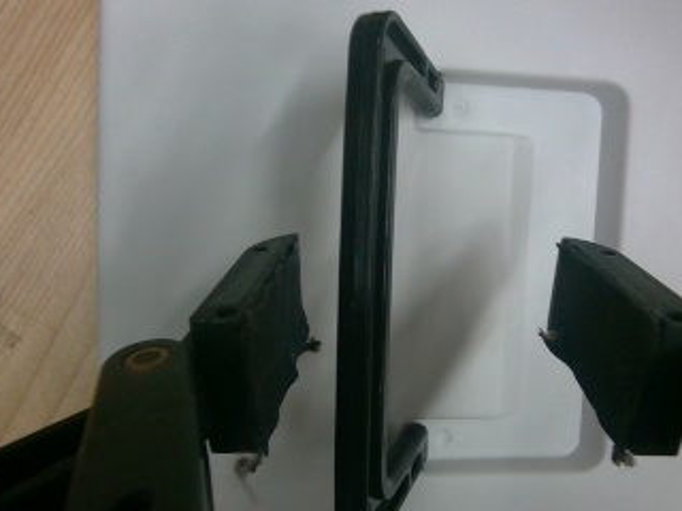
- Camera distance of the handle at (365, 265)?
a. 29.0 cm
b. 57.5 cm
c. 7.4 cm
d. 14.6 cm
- c.
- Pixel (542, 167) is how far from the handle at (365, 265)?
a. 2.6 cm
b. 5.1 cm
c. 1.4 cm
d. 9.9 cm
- d.
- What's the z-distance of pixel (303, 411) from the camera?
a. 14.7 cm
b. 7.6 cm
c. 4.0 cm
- a.
